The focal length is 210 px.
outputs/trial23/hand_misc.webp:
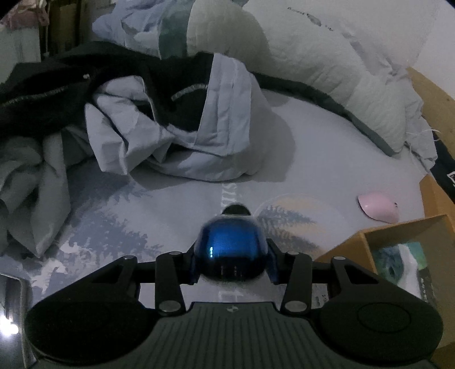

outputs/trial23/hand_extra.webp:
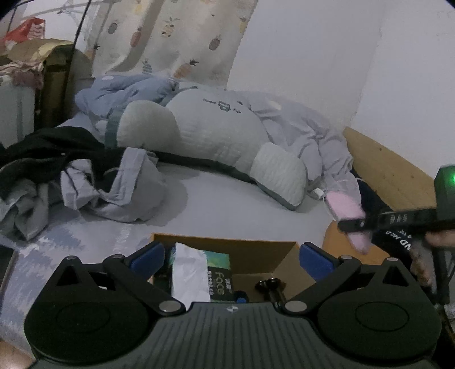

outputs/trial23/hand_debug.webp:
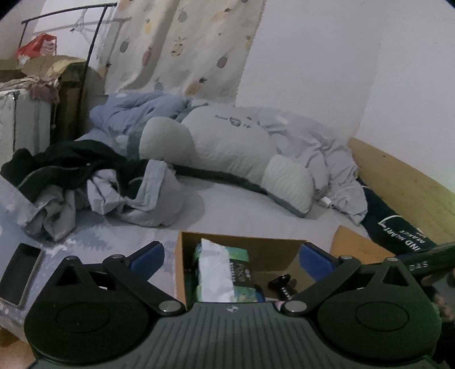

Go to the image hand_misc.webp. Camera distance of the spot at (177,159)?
Approx. 24.0 cm.
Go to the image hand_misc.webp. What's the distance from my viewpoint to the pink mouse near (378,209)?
Approx. 30.9 cm.
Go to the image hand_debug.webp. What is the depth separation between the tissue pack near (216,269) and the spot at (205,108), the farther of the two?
Approx. 52.7 cm.
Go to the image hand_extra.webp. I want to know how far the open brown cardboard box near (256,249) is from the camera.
Approx. 39.3 cm.
